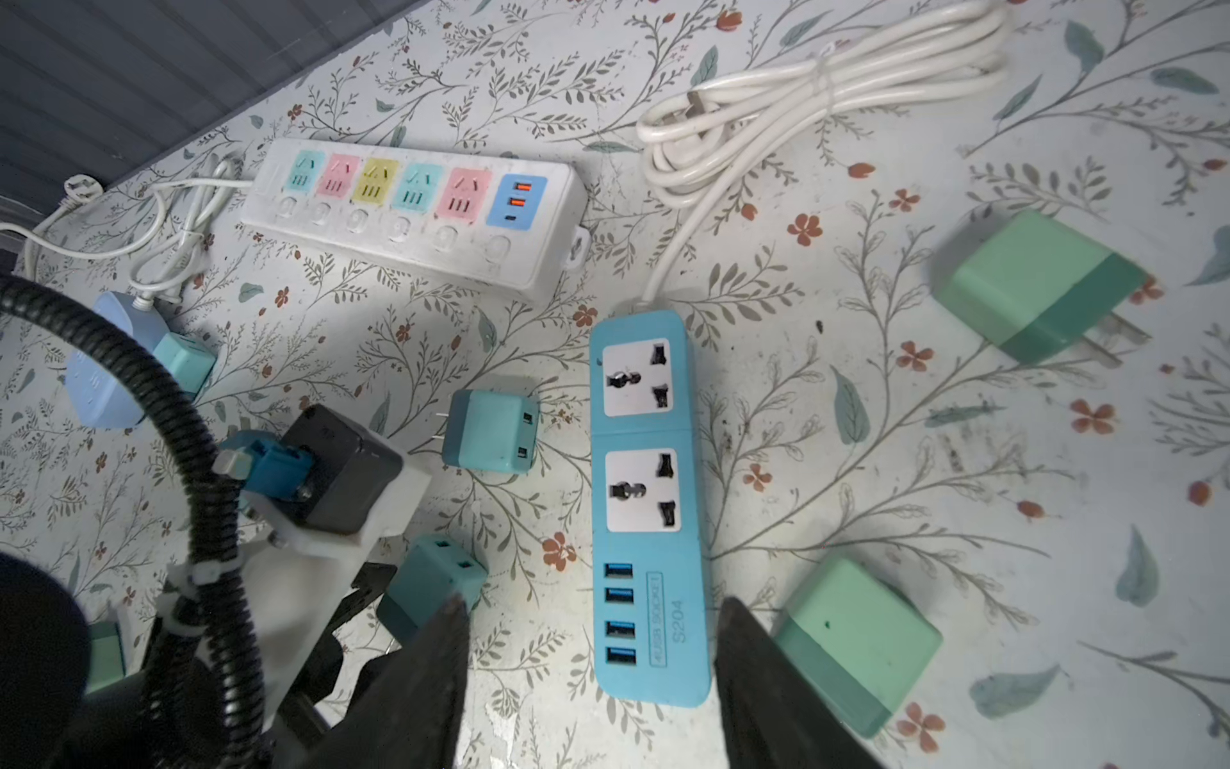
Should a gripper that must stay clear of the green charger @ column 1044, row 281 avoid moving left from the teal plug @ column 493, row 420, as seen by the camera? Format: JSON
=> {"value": "no"}
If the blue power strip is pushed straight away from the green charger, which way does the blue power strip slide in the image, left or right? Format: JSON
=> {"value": "left"}
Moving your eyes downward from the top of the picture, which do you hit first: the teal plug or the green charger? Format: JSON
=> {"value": "the green charger"}
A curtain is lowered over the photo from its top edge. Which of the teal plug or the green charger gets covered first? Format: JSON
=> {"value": "the green charger"}
